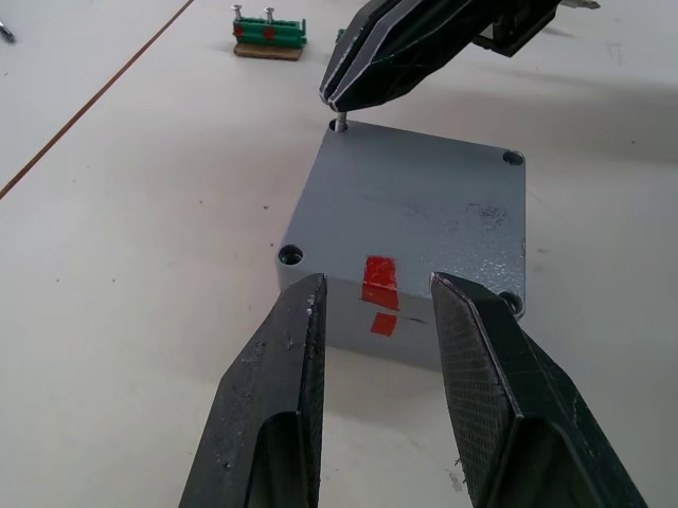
Between pixel (264,53) and the small screw located at (340,122), the one closer to the camera is the small screw located at (340,122).
Between pixel (378,127) and pixel (557,376), the one more in the foreground is pixel (557,376).
The photo places pixel (30,179) at a depth of 22 centimetres.
The small screw located at (340,122) and pixel (557,376) are 12 centimetres apart.
Comparing pixel (300,254) and pixel (253,343), the smaller distance from the camera belongs to pixel (253,343).
The distance from pixel (300,254) to pixel (30,179) is 18 centimetres.
